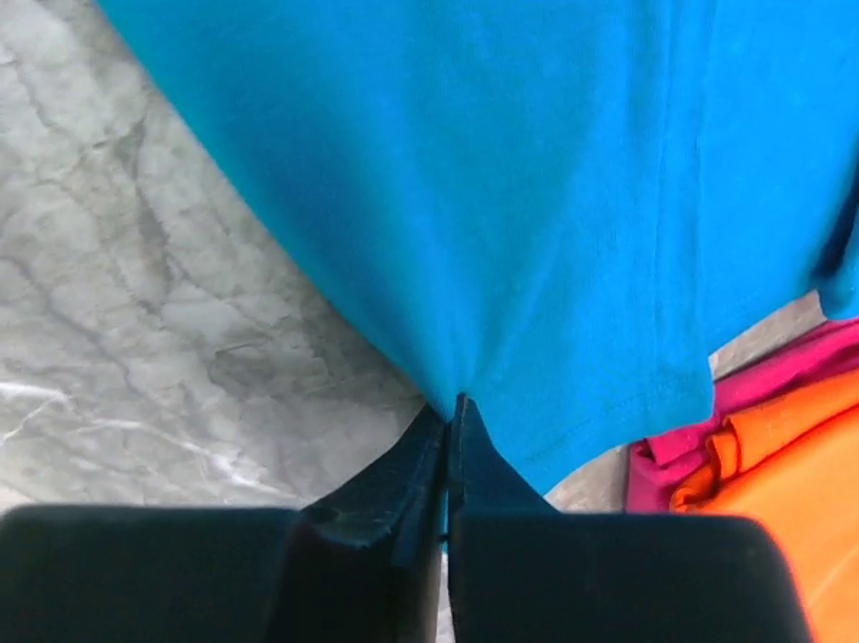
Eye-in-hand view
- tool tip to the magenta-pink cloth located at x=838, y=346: 0.16m
